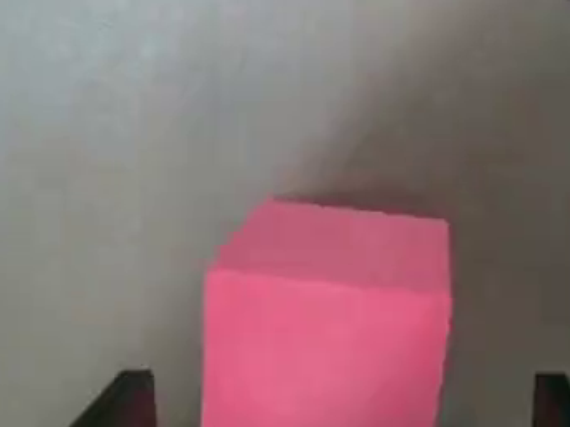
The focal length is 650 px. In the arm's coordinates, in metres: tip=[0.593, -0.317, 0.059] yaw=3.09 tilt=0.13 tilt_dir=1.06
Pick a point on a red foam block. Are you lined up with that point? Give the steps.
Red foam block: pixel (320, 356)
Spot straight below the gripper: (348, 382)
Error right in the image ≈ -0.006 m
Error up in the image ≈ 0.011 m
Image right, in the arm's axes = (cos(yaw), sin(yaw)) = (cos(3.09), sin(3.09)) = (-0.999, 0.052)
Image up, in the arm's axes = (-sin(yaw), cos(yaw)) = (-0.052, -0.999)
Move = error right * image right + error up * image up = -0.006 * (-0.999, 0.052) + 0.011 * (-0.052, -0.999) = (0.005, -0.011) m
Goal = tip + move = (0.593, -0.317) + (0.005, -0.011) = (0.598, -0.328) m
Length of the move = sqrt(0.005^2 + (-0.011)^2) = 0.012 m
Lined up (within 0.02 m)? 0.012 < 0.02, so yes
